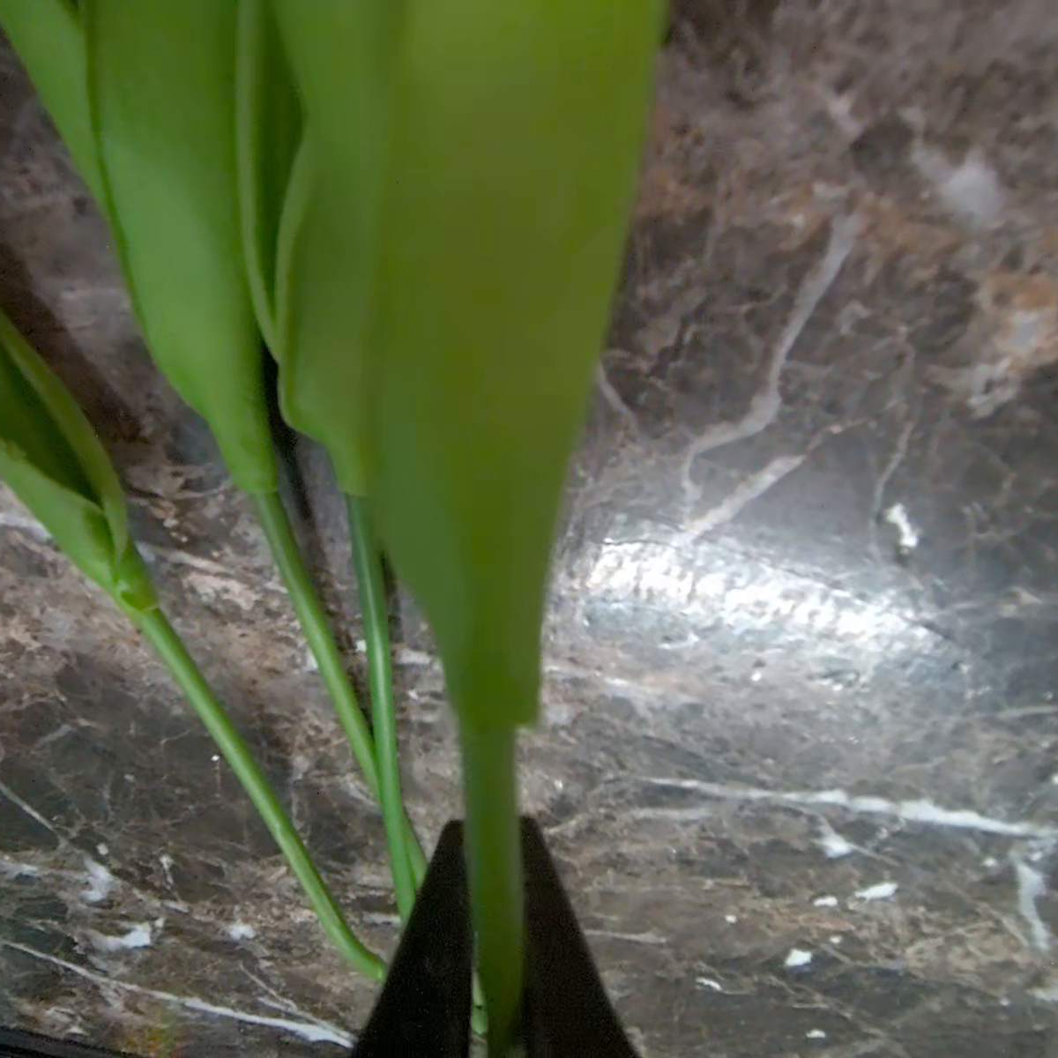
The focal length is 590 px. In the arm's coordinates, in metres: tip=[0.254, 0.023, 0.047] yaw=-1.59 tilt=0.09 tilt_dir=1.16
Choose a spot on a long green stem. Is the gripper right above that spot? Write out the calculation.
Long green stem: pixel (162, 637)
Spot straight below the gripper: (500, 688)
Gap right in the image ≈ -0.065 m
Gap up in the image ≈ 0.017 m
Image right, in the arm's axes = (cos(yaw), sin(yaw)) = (cos(-1.59), sin(-1.59)) = (-0.019, -1.000)
Image up, in the arm's axes = (-sin(yaw), cos(yaw)) = (1.000, -0.019)
Move = gap right * image right + gap up * image up = -0.065 * (-0.019, -1.000) + 0.017 * (1.000, -0.019) = (0.018, 0.065) m
Target = tip + move = (0.254, 0.023) + (0.018, 0.065) = (0.272, 0.088) m
Distance to move = sqrt(0.018^2 + 0.065^2) = 0.067 m
Lined up (within 0.02 m)? 0.067 >= 0.02, so no
